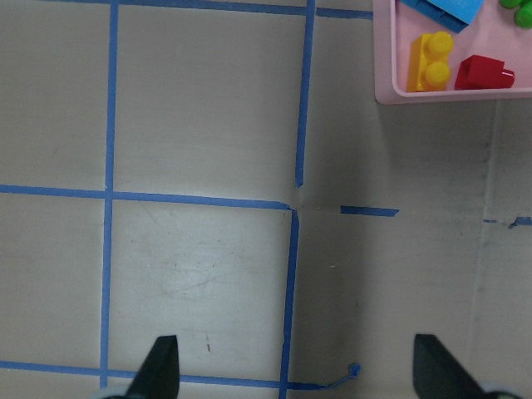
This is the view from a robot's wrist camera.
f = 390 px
(1) My fingers vs the red block at pixel (479, 72): how far apart, left to right in centimetres?
Solution: 22.8 centimetres right
(2) My fingers vs the yellow block at pixel (429, 72): how far apart, left to right in centimetres?
Solution: 16.1 centimetres right
(3) What is the remaining forward travel for the fingers to reach the red block at pixel (479, 72) in centimetres?
Solution: 30.5 centimetres
(4) the depth at the yellow block at pixel (429, 72) in centimetres?
Solution: 42.0 centimetres
